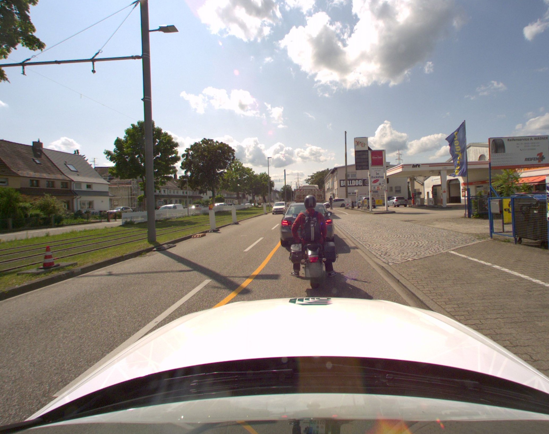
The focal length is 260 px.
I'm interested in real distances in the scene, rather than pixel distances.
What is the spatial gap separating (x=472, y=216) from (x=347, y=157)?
73.6ft

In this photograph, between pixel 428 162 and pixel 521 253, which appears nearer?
pixel 521 253

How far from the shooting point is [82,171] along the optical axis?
44.5 m

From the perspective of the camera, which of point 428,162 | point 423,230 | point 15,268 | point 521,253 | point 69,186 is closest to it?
point 521,253

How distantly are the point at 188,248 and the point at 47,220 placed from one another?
2416cm

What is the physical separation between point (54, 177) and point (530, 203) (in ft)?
159

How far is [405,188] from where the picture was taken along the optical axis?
55679 mm

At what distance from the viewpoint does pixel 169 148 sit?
2649 cm

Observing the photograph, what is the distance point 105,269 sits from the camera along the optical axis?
7.39 metres

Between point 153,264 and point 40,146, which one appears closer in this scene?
point 153,264

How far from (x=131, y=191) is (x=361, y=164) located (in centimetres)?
4477

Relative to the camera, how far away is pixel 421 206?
30.9 m

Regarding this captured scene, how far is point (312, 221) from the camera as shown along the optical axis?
4716 mm

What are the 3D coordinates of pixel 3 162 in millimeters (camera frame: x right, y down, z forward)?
(-31005, -6432, 33842)

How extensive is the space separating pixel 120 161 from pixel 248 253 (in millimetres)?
21337

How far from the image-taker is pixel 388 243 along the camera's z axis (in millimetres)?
8097

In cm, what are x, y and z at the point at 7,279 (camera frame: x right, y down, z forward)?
(-559, 127, 637)

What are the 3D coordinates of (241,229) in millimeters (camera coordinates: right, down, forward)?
(-1762, 665, 15285)

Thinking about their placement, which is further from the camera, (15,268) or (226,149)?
(226,149)

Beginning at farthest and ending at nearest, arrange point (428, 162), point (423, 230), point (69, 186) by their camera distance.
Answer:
point (69, 186), point (428, 162), point (423, 230)

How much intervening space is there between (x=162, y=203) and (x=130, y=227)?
143 ft

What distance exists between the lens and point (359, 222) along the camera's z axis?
15.5 meters

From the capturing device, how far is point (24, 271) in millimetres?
7251
